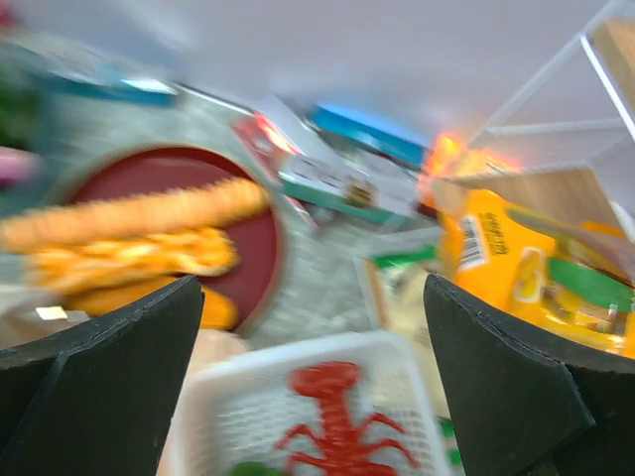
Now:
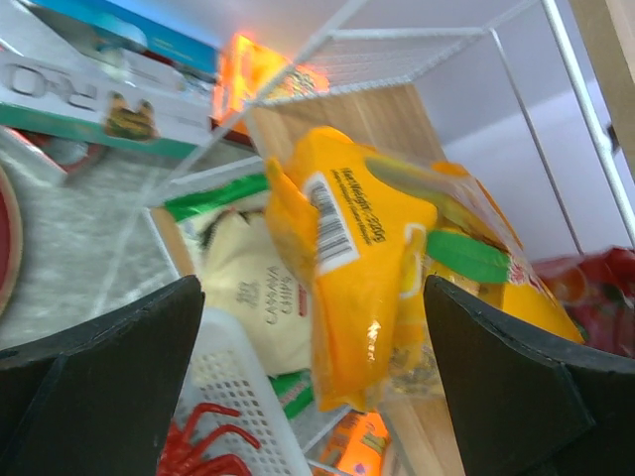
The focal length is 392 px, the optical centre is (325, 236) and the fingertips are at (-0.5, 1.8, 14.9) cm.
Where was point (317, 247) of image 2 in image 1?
[460, 258]
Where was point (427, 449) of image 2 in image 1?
out of view
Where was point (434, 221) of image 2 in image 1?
[552, 249]
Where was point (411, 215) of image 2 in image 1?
[532, 242]
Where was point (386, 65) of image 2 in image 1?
[556, 153]
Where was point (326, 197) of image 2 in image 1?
[470, 228]
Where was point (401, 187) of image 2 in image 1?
[531, 227]
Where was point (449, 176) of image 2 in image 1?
[597, 233]
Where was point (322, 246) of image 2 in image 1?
[463, 256]
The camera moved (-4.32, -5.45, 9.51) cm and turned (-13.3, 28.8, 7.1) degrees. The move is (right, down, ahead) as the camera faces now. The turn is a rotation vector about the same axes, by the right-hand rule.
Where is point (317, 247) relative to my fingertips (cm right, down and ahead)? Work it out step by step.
Match in image 1: (460, 258)
Lens distortion: small
With the camera's turn undone = (460, 258) rotated by (13.3, -28.8, -7.1) degrees = (253, 161)
Shift in y = 161 - 247 = -86 px
Pixels from centre = 161 - 236 = -75 px
Depth = (focal length * move down - pixels from centre * move ahead) / shift = (392 * (-5.45) - (-75) * 9.51) / (-86) = (-2136.4 - (-713.25)) / (-86) = -1423.15 / (-86) = 16.5 cm
Right of the camera = (x - centre x) * depth / focal length = (317 - 325) * 16.5 / 392 = -0.3 cm
Down from the camera = (y - centre y) * depth / focal length = (247 - 236) * 16.5 / 392 = 0.5 cm
Offset = (right, down, depth) - fingertips = (-0.3, 0.5, 16.5) - (-0.5, 1.8, 14.9) = (0.2, -1.3, 1.6) cm
Between the fingers? no
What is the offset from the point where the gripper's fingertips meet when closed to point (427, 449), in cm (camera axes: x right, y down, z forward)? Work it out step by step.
Match in image 1: out of view, so can't triangulate
Depth ≈ 25.8 cm
Right of the camera ≈ 6.8 cm
Down from the camera ≈ 14.2 cm
Offset = (right, down, depth) - fingertips = (6.8, 14.2, 25.8) - (-0.5, 1.8, 14.9) = (7.3, 12.4, 10.9) cm
Between the fingers? no
